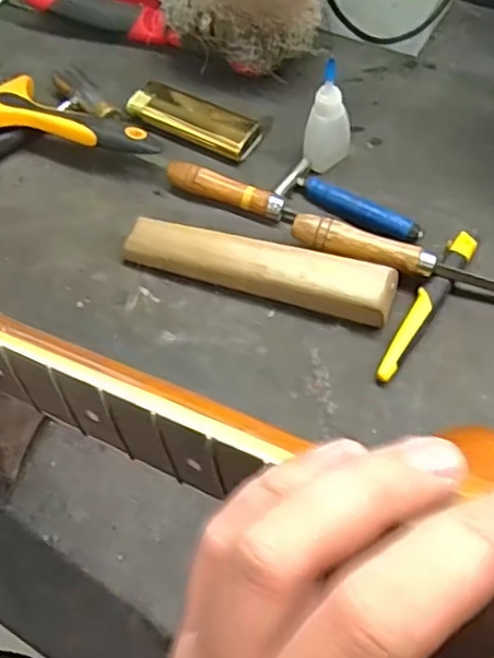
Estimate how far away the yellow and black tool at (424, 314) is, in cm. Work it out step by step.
Opposite edges: (472, 233), (375, 380)
Physical span across the view ≈ 10.9 cm
Span in the image = √((472 − 375)² + (380 − 233)²) = 176 px
Focal length ≈ 660 px
Depth = focal length × physical span / span in the image = 660 × 10.9 / 176 = 40.9 cm
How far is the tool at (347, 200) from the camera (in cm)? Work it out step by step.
Opposite edges: (286, 178), (421, 233)
Physical span across the view ≈ 10.2 cm
Span in the image = √((421 − 286)² + (233 − 178)²) = 146 px
Depth = focal length × physical span / span in the image = 660 × 10.2 / 146 = 46.1 cm
